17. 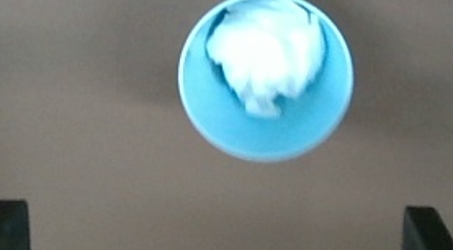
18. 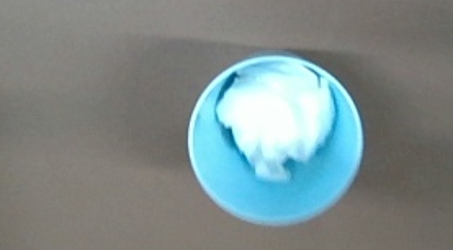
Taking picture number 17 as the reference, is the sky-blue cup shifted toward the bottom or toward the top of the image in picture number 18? Toward the bottom
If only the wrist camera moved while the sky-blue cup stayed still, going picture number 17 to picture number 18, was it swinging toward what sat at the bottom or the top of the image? The top
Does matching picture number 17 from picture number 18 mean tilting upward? No
